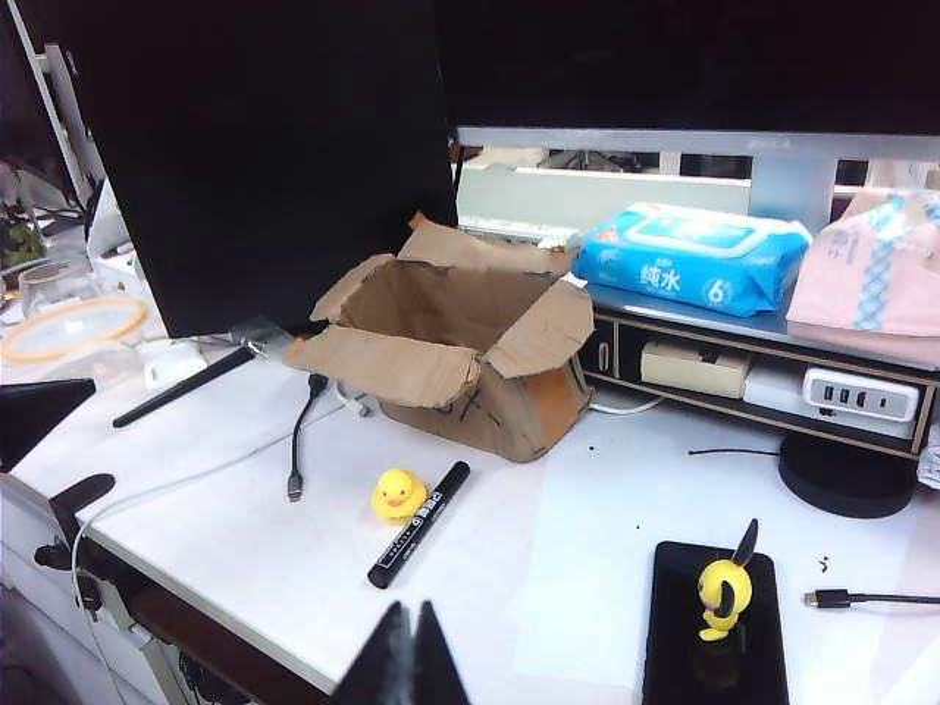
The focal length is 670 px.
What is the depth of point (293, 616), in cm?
48.2
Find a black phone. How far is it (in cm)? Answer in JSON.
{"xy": [736, 669], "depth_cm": 39.9}
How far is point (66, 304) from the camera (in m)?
0.954
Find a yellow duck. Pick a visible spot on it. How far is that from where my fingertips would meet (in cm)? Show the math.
Where the fingertips would meet: at (416, 610), depth: about 9.6 cm
Yellow duck: at (400, 492), depth: about 54.3 cm
Forward = object depth - fingertip depth = 54.3 - 9.6 = 44.7 cm
Right of the fingertips: about -5.5 cm
Down from the fingertips: about 7.9 cm
Total distance = sqrt(forward^2 + right^2 + down^2) = sqrt(44.7^2 + (-5.5)^2 + 7.9^2) = 45.7 cm
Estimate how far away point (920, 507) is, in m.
0.513
